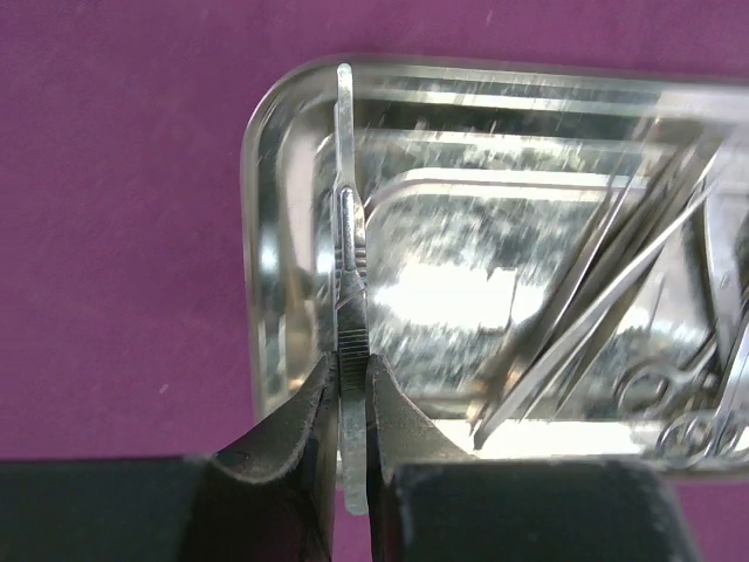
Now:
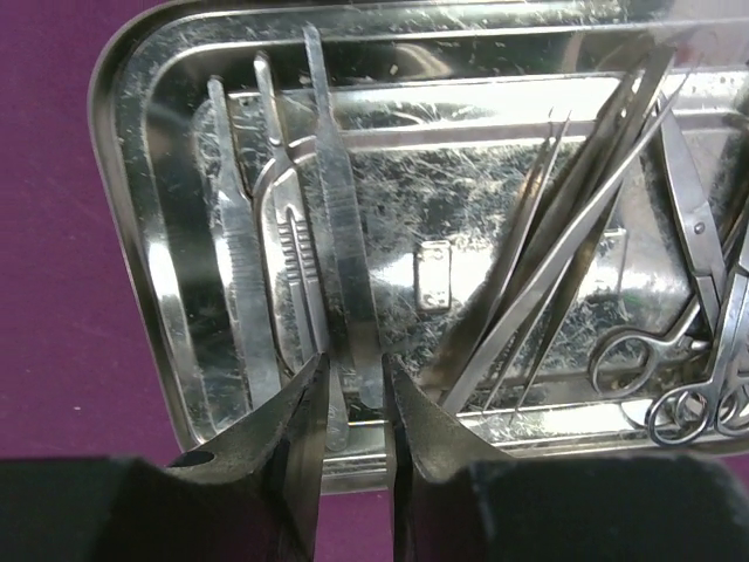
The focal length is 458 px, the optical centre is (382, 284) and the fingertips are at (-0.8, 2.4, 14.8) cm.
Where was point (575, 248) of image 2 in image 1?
[623, 290]
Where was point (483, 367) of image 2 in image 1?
[532, 384]
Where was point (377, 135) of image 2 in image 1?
[470, 180]
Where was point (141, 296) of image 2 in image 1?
[250, 293]
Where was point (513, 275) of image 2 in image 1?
[568, 307]
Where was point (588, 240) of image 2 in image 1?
[634, 284]
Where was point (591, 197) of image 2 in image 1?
[641, 249]
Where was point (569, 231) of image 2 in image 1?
[622, 275]
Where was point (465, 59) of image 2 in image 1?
[552, 127]
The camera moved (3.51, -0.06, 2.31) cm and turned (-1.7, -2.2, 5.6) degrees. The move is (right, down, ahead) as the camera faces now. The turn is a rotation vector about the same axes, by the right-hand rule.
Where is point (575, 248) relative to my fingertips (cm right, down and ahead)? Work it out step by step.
Same point in image 1: (623, 290)
Lens distortion: small
Corrected for the turn = (623, 290) rotated by (1.7, 2.2, -5.6) degrees = (645, 251)
Disparity in x = 645 - 575 = 70 px
Pixels from centre = 645 - 382 = 263 px
Depth = (focal length * move right - pixels from centre * move ahead) / disparity = (458 * 3.51 - 263 * 2.31) / 70 = (1607.58 - 607.53) / 70 = 1000.05 / 70 = 14.3 cm
Right of the camera = (x - centre x) * depth / focal length = (575 - 382) * 14.3 / 458 = 6.0 cm
Down from the camera = (y - centre y) * depth / focal length = (248 - 284) * 14.3 / 458 = -1.1 cm
Offset = (right, down, depth) - fingertips = (6.0, -1.1, 14.3) - (-0.8, 2.4, 14.8) = (6.8, -3.5, -0.5) cm
Between the fingers? no
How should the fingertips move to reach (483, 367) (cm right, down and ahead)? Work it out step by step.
Same point in image 1: (532, 384)
Lens distortion: small
Corrected for the turn = (532, 384) rotated by (1.7, 2.2, -5.6) degrees = (559, 355)
Disparity in x = 559 - 483 = 76 px
Pixels from centre = 559 - 382 = 177 px
Depth = (focal length * move right - pixels from centre * move ahead) / disparity = (458 * 3.51 - 177 * 2.31) / 76 = (1607.58 - 408.87) / 76 = 1198.71 / 76 = 15.8 cm
Right of the camera = (x - centre x) * depth / focal length = (483 - 382) * 15.8 / 458 = 3.5 cm
Down from the camera = (y - centre y) * depth / focal length = (367 - 284) * 15.8 / 458 = 2.9 cm
Offset = (right, down, depth) - fingertips = (3.5, 2.9, 15.8) - (-0.8, 2.4, 14.8) = (4.3, 0.5, 1.0) cm
Between the fingers? maybe
